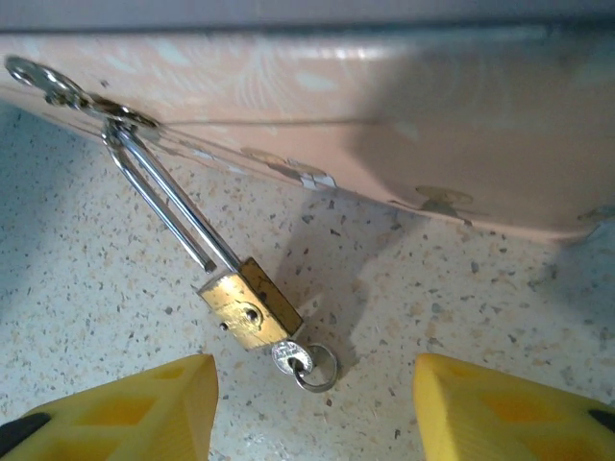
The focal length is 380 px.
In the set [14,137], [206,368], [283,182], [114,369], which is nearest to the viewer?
[206,368]

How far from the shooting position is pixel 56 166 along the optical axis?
0.216 metres

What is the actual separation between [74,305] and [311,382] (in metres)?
0.131

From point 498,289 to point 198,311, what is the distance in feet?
0.350

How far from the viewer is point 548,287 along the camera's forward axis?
3.87 inches

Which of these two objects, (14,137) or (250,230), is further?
(14,137)

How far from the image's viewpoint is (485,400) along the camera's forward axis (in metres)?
0.071

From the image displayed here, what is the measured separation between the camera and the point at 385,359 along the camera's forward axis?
0.113m

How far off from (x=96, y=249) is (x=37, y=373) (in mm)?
68

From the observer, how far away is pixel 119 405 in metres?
0.073

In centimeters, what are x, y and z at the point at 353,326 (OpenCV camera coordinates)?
(1.4, 2.9, 11.9)

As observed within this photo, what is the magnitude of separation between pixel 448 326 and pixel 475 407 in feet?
0.143

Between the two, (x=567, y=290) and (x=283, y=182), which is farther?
(x=283, y=182)

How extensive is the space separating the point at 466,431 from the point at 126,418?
2.49 inches

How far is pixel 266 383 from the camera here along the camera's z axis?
5.05 inches

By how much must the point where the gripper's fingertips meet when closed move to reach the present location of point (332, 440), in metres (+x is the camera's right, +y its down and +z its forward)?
(0.006, 0.029, 0.022)

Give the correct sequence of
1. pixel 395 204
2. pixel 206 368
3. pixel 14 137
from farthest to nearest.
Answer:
pixel 14 137 → pixel 395 204 → pixel 206 368

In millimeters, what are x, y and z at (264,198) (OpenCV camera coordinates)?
(-17, -14, 145)

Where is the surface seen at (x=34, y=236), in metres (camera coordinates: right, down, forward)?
(-0.155, 0.001, 0.211)

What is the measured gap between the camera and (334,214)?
13.0 centimetres

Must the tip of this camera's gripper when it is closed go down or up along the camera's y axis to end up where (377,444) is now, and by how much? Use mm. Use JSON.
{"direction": "down", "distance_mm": 27}

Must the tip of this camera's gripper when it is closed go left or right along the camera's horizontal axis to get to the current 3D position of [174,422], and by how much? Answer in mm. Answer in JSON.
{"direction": "left", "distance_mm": 26}

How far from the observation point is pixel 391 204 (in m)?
0.114

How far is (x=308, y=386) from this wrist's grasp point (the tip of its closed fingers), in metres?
0.032

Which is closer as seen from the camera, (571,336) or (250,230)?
(571,336)

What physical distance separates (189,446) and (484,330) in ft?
0.260

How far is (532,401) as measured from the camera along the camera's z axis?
0.227ft
